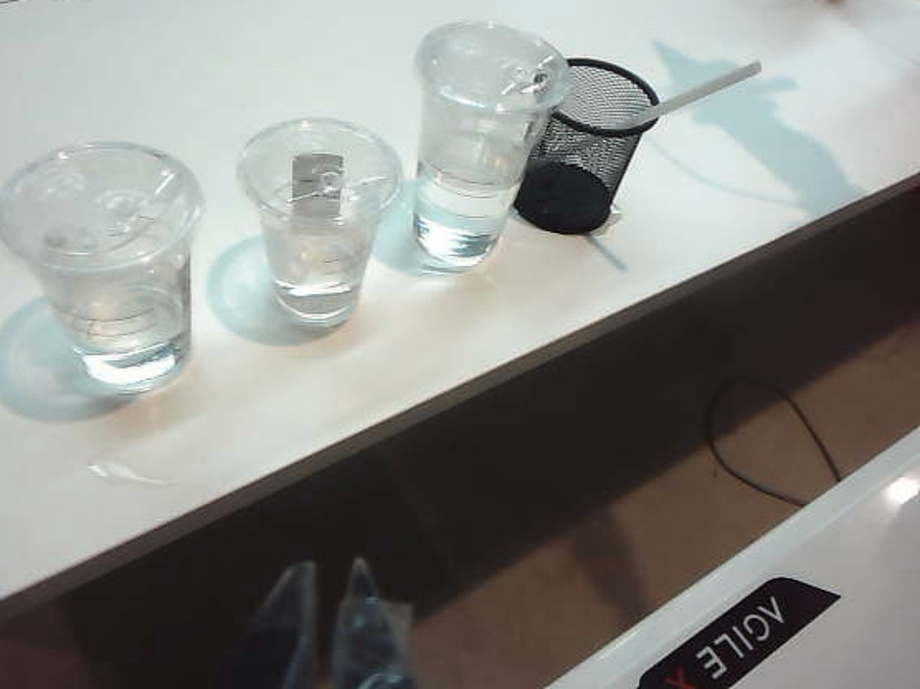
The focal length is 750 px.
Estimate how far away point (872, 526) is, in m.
0.428
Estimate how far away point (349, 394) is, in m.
0.467
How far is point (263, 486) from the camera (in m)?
0.429
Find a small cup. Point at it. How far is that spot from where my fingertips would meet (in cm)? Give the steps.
Where the fingertips would meet: pixel (332, 594), depth ~ 9.5 cm
Small cup: pixel (319, 177), depth ~ 44.5 cm
Forward = object depth - fingertip depth = 44.5 - 9.5 = 35.0 cm
Right of the fingertips ~ -4.2 cm
Down from the fingertips ~ -10.7 cm
Straight-line distance = sqrt(forward**2 + right**2 + down**2) = sqrt(35.0**2 + (-4.2)**2 + (-10.7)**2) = 36.8 cm
